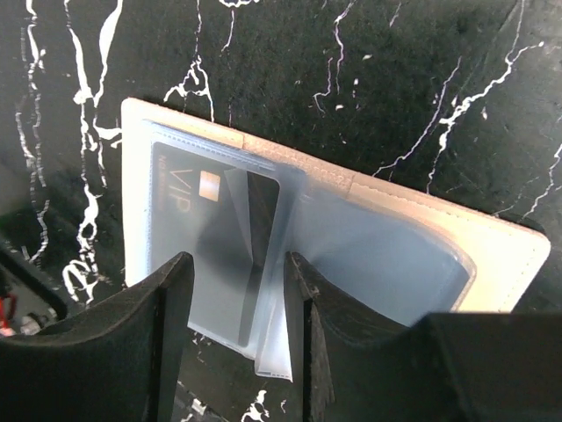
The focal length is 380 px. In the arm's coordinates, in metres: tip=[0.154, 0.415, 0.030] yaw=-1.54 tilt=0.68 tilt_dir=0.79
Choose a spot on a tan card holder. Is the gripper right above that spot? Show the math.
Tan card holder: at (507, 250)
Going straight down, the gripper lands at: (247, 250)
Error right in the picture ≈ 0.088 m
Error up in the picture ≈ 0.021 m
Picture right, in the arm's axes = (cos(yaw), sin(yaw)) = (cos(-1.54), sin(-1.54)) = (0.031, -1.000)
Picture up, in the arm's axes = (-sin(yaw), cos(yaw)) = (1.000, 0.031)
Move = error right * picture right + error up * picture up = 0.088 * (0.031, -1.000) + 0.021 * (1.000, 0.031) = (0.024, -0.087) m
Goal = tip + move = (0.154, 0.415) + (0.024, -0.087) = (0.178, 0.328) m
Distance to move = sqrt(0.024^2 + (-0.087)^2) = 0.090 m
Lined up (within 0.02 m)? 0.090 >= 0.02, so no
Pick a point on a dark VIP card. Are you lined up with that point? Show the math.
Dark VIP card: at (215, 200)
Going straight down, the gripper lands at: (247, 250)
Error right in the picture ≈ -0.014 m
Error up in the picture ≈ 0.020 m
Picture right, in the arm's axes = (cos(yaw), sin(yaw)) = (cos(-1.54), sin(-1.54)) = (0.031, -1.000)
Picture up, in the arm's axes = (-sin(yaw), cos(yaw)) = (1.000, 0.031)
Move = error right * picture right + error up * picture up = -0.014 * (0.031, -1.000) + 0.020 * (1.000, 0.031) = (0.020, 0.015) m
Goal = tip + move = (0.154, 0.415) + (0.020, 0.015) = (0.174, 0.430) m
Distance to move = sqrt(0.020^2 + 0.015^2) = 0.025 m
Lined up (within 0.02 m)? 0.025 >= 0.02, so no
